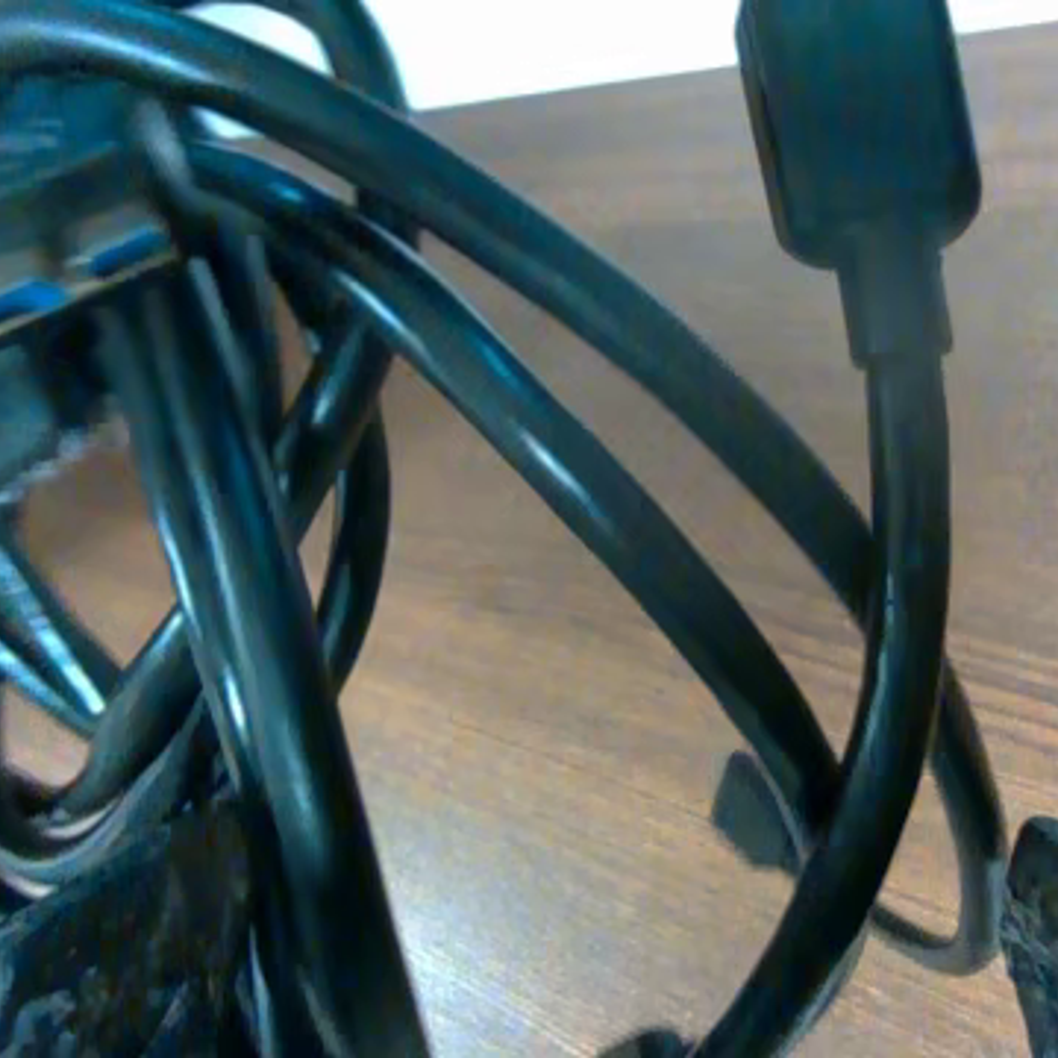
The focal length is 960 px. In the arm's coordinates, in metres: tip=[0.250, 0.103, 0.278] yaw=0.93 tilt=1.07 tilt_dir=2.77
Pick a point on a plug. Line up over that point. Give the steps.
Plug: pixel (847, 60)
Going straight down, the gripper lands: below the picture
Offset right in the picture ≈ 0.038 m
Offset up in the picture ≈ 0.066 m
Picture right, in the arm's axes = (cos(yaw), sin(yaw)) = (cos(0.93), sin(0.93)) = (0.598, 0.802)
Picture up, in the arm's axes = (-sin(yaw), cos(yaw)) = (-0.802, 0.598)
Move = offset right × picture right + offset up × picture up = 0.038 × (0.598, 0.802) + 0.066 × (-0.802, 0.598) = (-0.030, 0.070) m
Target = tip + move = (0.250, 0.103) + (-0.030, 0.070) = (0.220, 0.173) m
Distance to move = √((-0.030)² + 0.070²) = 0.076 m
Lined up to begin with (within 0.02 m)? 0.076 ≥ 0.02, so no
